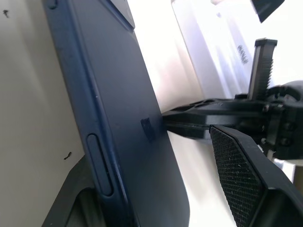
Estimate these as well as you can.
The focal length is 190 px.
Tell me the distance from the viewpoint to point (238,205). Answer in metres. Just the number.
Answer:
0.068
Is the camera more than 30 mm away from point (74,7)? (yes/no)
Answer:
Yes
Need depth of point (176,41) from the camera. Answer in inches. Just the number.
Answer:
7.6
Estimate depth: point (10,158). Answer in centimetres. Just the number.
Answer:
7.9
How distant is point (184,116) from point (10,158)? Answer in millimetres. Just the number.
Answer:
97
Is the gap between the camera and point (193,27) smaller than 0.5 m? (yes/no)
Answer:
Yes
